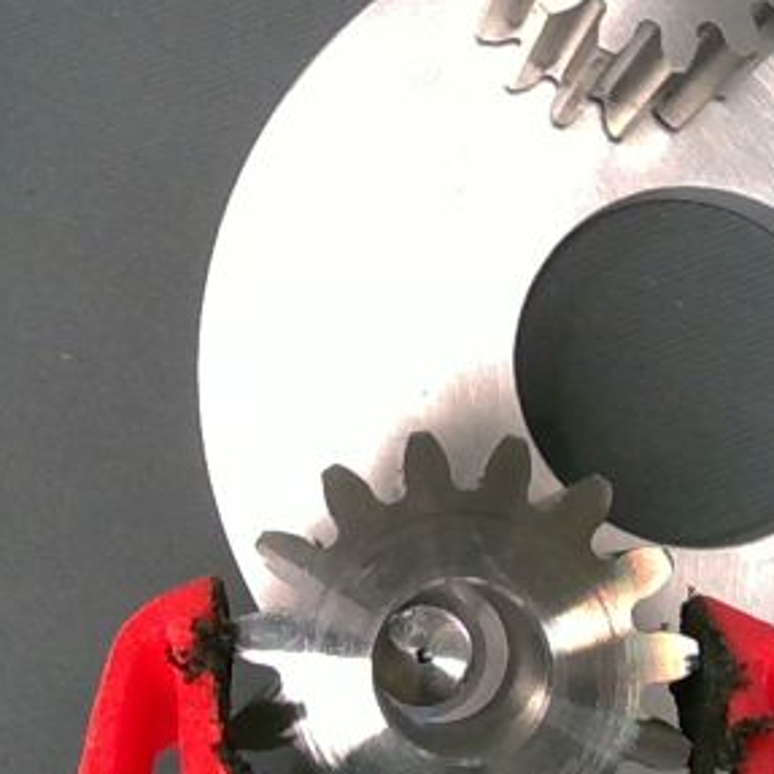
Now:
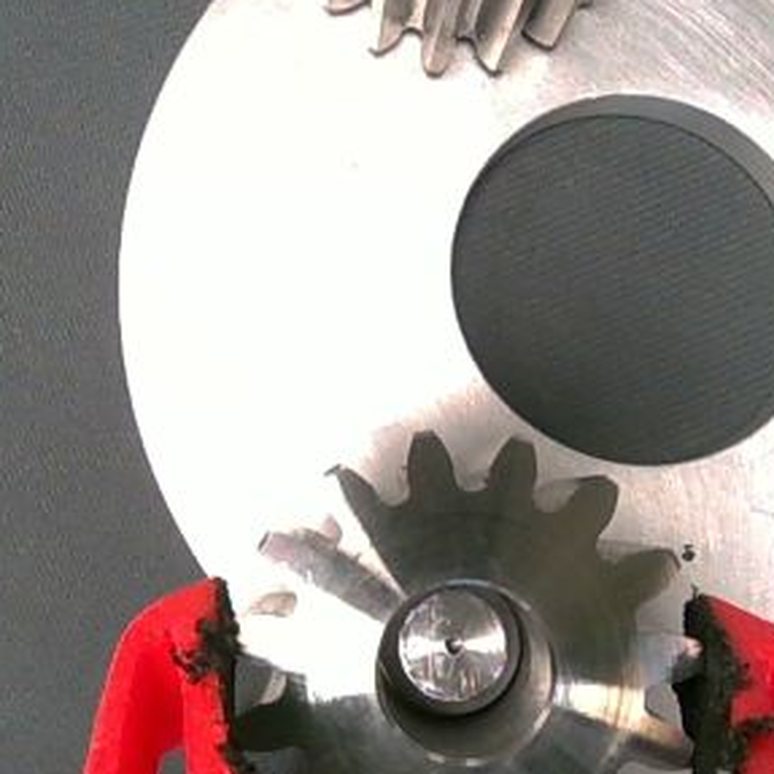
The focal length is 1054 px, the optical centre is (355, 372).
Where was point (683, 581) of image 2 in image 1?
hidden
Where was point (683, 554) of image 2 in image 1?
hidden
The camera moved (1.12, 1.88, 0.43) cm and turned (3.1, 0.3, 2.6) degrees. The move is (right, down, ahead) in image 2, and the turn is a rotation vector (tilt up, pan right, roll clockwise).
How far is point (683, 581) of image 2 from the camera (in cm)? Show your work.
Match in image 1: hidden, so can't triangulate
Estimated depth ~ 13.4 cm
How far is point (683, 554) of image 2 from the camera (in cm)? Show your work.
Match in image 1: hidden, so can't triangulate
Estimated depth ~ 13.6 cm
